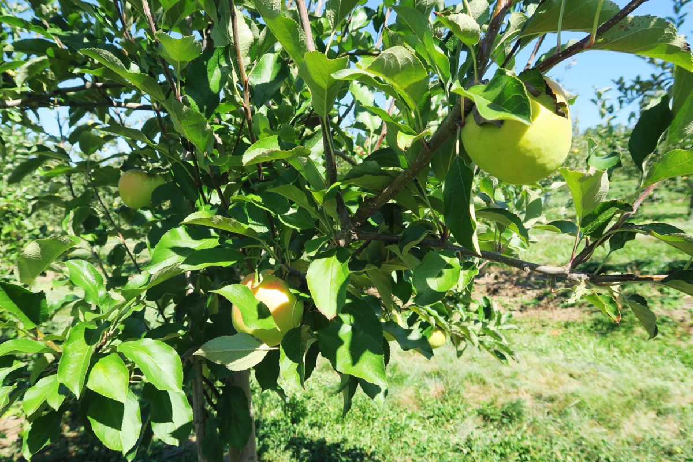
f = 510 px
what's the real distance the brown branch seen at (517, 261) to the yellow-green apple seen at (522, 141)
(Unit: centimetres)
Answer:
17.3 cm
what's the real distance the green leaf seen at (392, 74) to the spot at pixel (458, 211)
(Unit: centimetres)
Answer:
12.4 cm
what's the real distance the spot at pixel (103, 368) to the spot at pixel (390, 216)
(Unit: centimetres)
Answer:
36.9 cm
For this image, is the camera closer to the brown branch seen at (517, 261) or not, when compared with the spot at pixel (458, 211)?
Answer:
No
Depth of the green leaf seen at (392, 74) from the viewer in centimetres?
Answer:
39.8 cm
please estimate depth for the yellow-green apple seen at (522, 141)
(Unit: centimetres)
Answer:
38.0 cm
